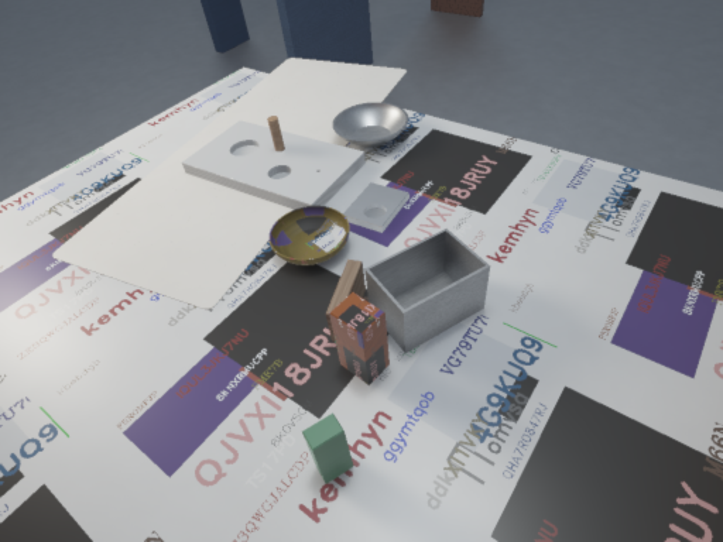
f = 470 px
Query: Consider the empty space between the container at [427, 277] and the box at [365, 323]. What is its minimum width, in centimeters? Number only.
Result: 1.6
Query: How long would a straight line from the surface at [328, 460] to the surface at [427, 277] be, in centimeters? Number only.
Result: 19.3
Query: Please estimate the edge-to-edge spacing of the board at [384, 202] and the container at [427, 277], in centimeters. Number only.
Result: 7.9
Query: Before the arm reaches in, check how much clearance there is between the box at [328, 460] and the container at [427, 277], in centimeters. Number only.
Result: 9.1
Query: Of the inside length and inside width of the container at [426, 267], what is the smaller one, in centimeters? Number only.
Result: 5.1
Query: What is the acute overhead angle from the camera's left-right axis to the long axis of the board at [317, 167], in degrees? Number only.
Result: 31
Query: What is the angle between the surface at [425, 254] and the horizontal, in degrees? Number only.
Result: 90
